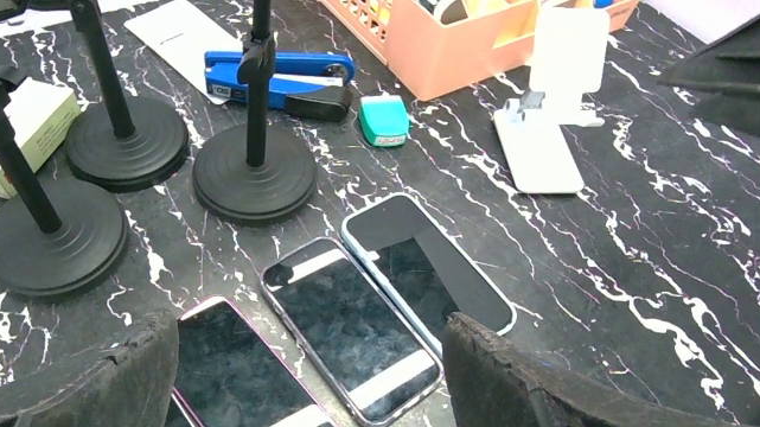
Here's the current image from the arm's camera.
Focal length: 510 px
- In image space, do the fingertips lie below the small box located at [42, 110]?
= yes
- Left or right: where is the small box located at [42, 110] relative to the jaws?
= left
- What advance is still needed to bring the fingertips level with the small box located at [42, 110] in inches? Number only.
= 12.1
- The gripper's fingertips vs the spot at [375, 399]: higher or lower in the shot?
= higher
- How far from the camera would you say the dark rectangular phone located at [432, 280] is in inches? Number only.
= 16.2
